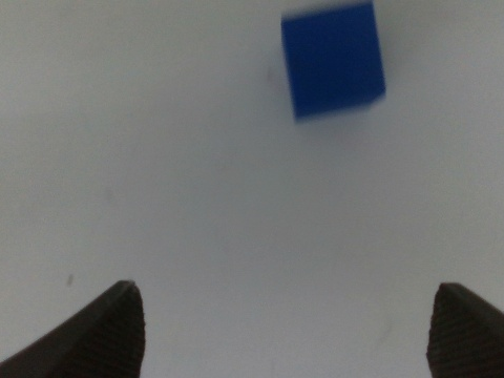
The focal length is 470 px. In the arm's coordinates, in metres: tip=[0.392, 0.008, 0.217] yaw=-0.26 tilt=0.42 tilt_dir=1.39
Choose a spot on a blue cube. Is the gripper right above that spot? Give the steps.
Blue cube: pixel (330, 37)
Where the gripper would land: (280, 260)
Error right in the image ≈ 0.027 m
Error up in the image ≈ 0.126 m
Image right, in the arm's axes = (cos(yaw), sin(yaw)) = (cos(-0.26), sin(-0.26)) = (0.966, -0.257)
Image up, in the arm's axes = (-sin(yaw), cos(yaw)) = (0.257, 0.966)
Move = error right × image right + error up × image up = 0.027 × (0.966, -0.257) + 0.126 × (0.257, 0.966) = (0.058, 0.115) m
Goal = tip + move = (0.392, 0.008) + (0.058, 0.115) = (0.450, 0.123) m
Length of the move = √(0.058² + 0.115²) = 0.129 m
Lined up (within 0.02 m)? 0.129 ≥ 0.02, so no
